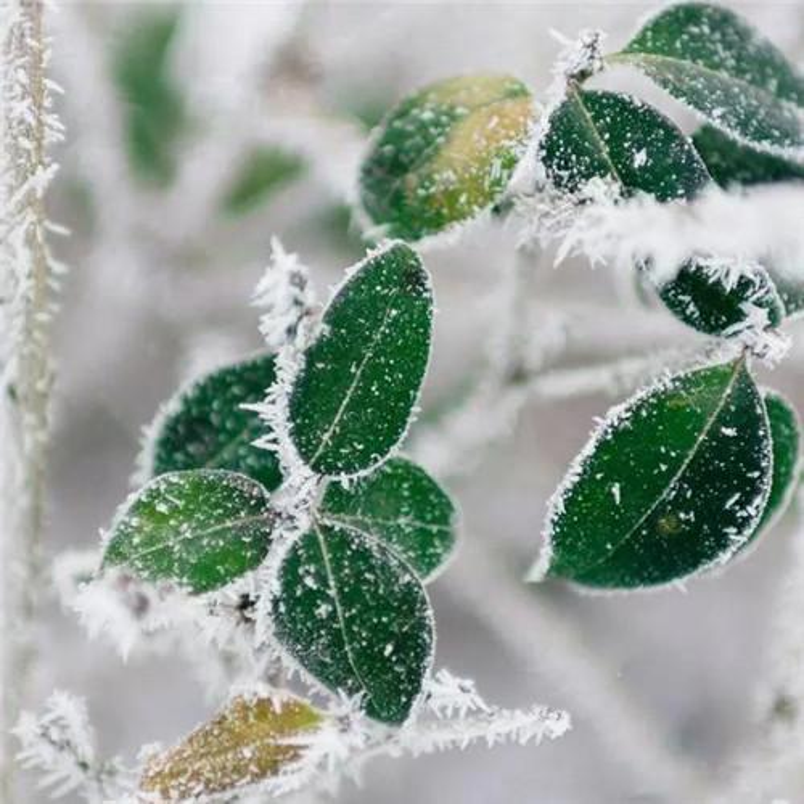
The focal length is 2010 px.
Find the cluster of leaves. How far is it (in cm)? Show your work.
Location: (349, 513)
Endpoints: (272, 764), (373, 253)
Size in pixels = √((373 - 272)² + (764 - 253)²) = 521 px
Physical size ≈ 7.3 cm
Distance from the camera = focal length · physical size / size in pixels = 2010 · 7.3 / 521 = 28.2 cm
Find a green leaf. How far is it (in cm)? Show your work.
Location: (664, 484)
Endpoints: (565, 578), (759, 394)
Size in pixels = √((759 - 565)² + (578 - 394)²) = 267 px
Physical size ≈ 3.8 cm
Distance from the camera = focal length · physical size / size in pixels = 2010 · 3.8 / 267 = 28.6 cm
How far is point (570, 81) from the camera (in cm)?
29.0
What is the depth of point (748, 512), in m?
0.282
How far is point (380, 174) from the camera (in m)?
0.317
